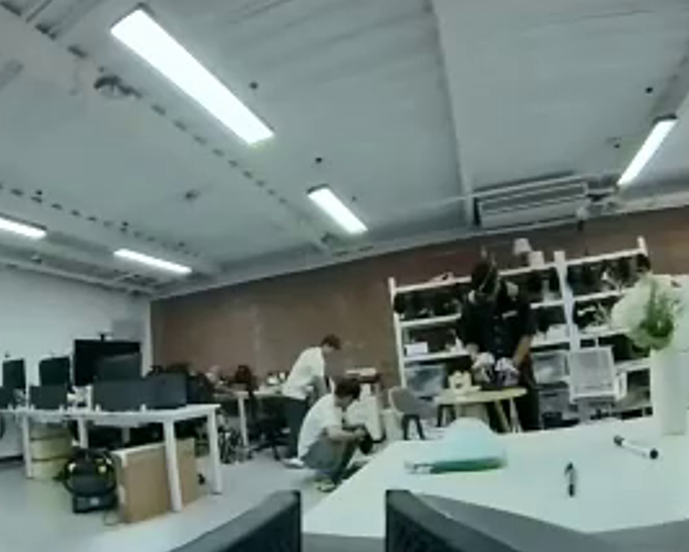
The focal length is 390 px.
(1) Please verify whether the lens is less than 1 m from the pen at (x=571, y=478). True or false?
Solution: True.
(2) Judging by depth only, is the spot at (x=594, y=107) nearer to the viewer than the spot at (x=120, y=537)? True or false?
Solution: False.
